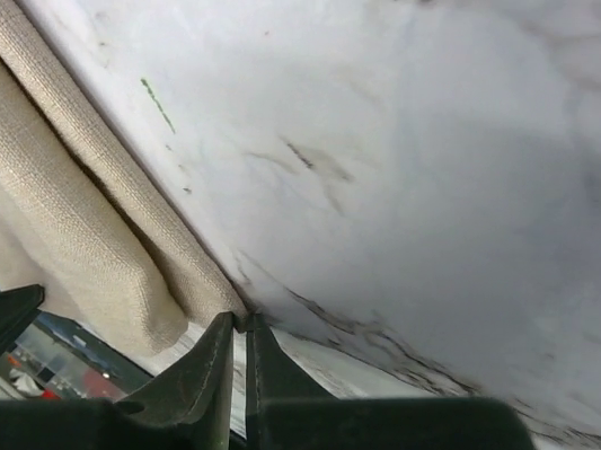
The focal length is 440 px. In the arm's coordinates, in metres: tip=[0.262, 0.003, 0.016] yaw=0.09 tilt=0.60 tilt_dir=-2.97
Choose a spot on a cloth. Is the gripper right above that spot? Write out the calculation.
Cloth: pixel (1, 140)
Going straight down, the gripper lands at: (248, 312)
Gap right in the image ≈ -0.061 m
Gap up in the image ≈ 0.060 m
Image right, in the arm's axes = (cos(yaw), sin(yaw)) = (cos(0.09), sin(0.09)) = (0.996, 0.090)
Image up, in the arm's axes = (-sin(yaw), cos(yaw)) = (-0.090, 0.996)
Move = gap right × image right + gap up × image up = -0.061 × (0.996, 0.090) + 0.060 × (-0.090, 0.996) = (-0.066, 0.054) m
New position = tip + move = (0.262, 0.003) + (-0.066, 0.054) = (0.196, 0.057) m
Length of the move = √((-0.066)² + 0.054²) = 0.085 m
Lined up (within 0.02 m)? 0.085 ≥ 0.02, so no
